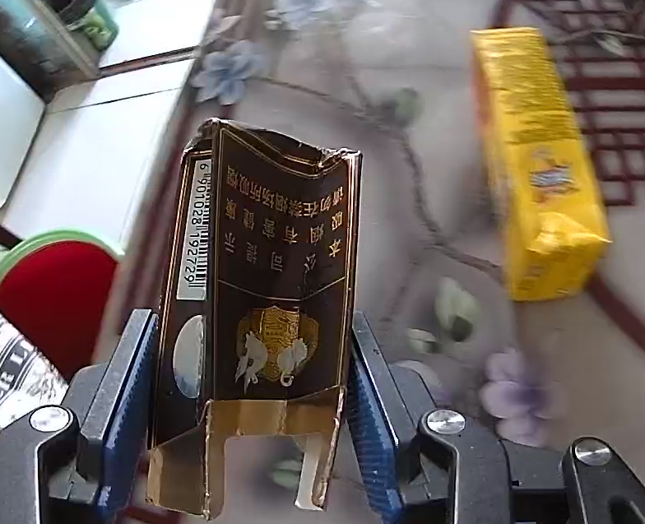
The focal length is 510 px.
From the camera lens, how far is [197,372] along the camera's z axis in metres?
0.095

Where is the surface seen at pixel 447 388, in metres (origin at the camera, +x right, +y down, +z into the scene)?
(0.062, 0.063, 0.241)

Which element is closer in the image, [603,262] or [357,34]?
[603,262]

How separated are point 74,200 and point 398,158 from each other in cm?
140.4

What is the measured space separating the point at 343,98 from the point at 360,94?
0.48 inches

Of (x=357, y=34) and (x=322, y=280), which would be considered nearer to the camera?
(x=322, y=280)

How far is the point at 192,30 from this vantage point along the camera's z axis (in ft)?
5.328

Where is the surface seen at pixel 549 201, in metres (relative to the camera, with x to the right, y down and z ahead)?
(0.098, -0.023, 0.202)

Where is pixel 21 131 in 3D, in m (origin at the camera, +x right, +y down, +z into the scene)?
(-1.093, -0.460, 1.577)

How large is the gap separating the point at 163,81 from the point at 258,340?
5.403ft

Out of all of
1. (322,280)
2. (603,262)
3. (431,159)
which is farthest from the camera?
(431,159)

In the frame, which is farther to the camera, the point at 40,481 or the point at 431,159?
the point at 431,159

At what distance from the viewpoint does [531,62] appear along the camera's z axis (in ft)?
0.755

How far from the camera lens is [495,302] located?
0.251 m

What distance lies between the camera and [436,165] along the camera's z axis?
291 millimetres

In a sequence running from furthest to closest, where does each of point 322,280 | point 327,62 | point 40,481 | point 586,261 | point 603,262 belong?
point 327,62 > point 603,262 > point 586,261 > point 322,280 > point 40,481

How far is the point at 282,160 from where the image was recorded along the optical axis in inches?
4.40

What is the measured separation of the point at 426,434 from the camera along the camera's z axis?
0.080 metres

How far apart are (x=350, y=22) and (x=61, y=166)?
1475 millimetres

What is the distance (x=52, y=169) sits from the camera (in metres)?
1.533

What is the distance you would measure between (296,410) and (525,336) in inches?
6.71

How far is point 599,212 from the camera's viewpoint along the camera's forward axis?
0.193 meters

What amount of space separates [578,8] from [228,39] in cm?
28.6
